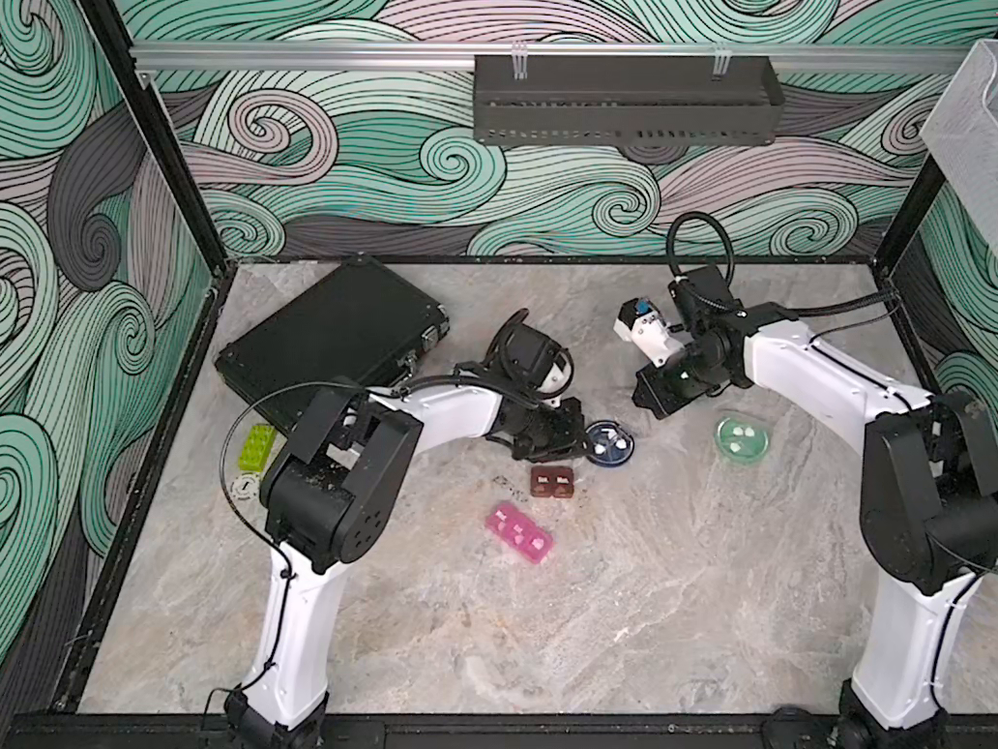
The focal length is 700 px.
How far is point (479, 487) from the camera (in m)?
0.962
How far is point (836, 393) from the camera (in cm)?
58.7
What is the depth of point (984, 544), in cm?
52.4
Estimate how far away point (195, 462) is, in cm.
98.6
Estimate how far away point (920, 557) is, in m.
0.508
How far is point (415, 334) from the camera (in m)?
1.054
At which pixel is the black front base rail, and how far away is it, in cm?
(583, 740), 77.3 cm
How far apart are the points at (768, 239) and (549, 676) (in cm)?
81.8
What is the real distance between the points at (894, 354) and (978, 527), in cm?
65.0
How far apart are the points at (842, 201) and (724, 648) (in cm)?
75.9
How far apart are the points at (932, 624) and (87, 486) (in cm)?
96.0
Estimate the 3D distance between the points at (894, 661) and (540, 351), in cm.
45.7
